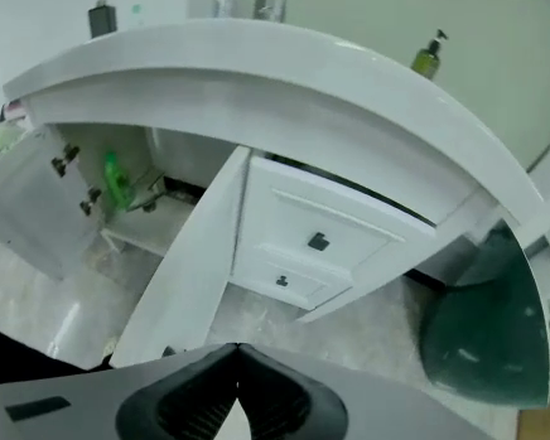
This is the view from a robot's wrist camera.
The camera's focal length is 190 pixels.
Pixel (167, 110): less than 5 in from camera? nope
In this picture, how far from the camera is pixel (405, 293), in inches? 37.9
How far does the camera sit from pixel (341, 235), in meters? 0.328
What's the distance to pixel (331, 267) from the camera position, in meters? 0.403
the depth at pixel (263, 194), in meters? 0.308
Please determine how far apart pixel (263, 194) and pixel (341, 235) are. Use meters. 0.150
